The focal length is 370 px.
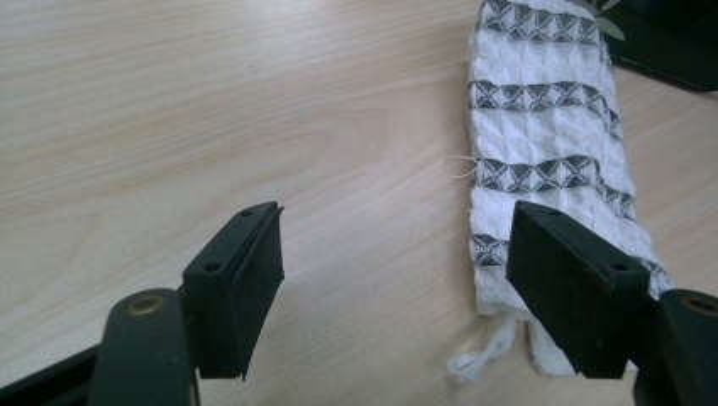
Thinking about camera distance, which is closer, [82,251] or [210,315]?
[210,315]

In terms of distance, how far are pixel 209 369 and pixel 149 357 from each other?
0.73 inches

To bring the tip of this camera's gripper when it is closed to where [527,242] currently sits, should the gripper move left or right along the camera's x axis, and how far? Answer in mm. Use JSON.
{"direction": "right", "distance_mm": 33}

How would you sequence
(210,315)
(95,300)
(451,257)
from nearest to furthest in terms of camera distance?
(210,315)
(95,300)
(451,257)

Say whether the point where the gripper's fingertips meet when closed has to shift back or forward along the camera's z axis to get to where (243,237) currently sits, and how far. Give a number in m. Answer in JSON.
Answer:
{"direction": "back", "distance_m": 0.036}

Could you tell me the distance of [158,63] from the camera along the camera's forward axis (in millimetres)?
167

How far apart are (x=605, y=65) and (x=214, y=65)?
0.18 meters

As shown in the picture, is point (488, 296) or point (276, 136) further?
point (276, 136)

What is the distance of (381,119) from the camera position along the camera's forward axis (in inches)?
6.82

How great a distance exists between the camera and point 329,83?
177 millimetres

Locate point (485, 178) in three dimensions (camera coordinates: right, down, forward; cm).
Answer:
(5.2, -1.0, 15.1)

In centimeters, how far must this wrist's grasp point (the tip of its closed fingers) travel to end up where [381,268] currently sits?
3.4

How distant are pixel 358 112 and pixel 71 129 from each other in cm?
11.9

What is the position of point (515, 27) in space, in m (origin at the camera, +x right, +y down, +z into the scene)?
(0.069, -0.077, 0.161)

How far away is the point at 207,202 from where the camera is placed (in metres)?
0.14

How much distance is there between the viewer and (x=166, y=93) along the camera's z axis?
16.1 centimetres

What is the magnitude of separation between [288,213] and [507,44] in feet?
0.40

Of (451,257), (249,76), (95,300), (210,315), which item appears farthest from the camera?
(249,76)

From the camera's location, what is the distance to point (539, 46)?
0.533ft

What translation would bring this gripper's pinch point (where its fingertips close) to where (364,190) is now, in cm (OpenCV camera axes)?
(-0.7, -1.3, 4.3)

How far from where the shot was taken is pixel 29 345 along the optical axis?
11.5 cm

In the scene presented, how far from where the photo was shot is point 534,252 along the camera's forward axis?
0.09m

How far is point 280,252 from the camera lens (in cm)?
9.9

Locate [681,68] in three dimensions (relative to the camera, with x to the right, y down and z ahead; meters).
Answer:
(0.181, -0.076, 0.206)

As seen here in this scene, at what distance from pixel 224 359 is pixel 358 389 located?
70 mm

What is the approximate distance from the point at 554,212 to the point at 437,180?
7.5 centimetres

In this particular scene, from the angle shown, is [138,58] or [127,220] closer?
[127,220]
